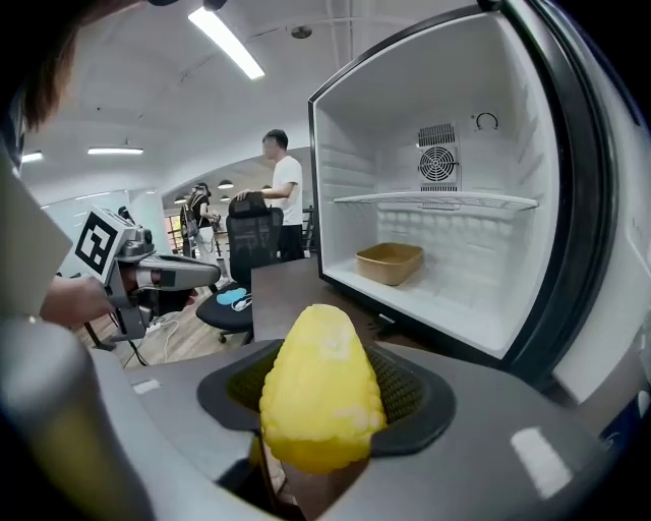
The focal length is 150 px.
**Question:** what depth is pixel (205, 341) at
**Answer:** 1.09 meters.

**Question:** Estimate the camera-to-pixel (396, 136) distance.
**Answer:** 0.32 meters.

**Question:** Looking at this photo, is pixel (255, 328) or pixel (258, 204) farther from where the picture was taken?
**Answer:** Pixel (258, 204).

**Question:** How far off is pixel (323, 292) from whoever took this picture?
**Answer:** 0.40 meters.

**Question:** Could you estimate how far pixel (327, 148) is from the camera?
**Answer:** 0.30 meters.

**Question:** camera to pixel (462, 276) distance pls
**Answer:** 0.28 meters.

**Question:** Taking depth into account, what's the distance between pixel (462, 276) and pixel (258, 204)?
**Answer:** 1.17 meters.

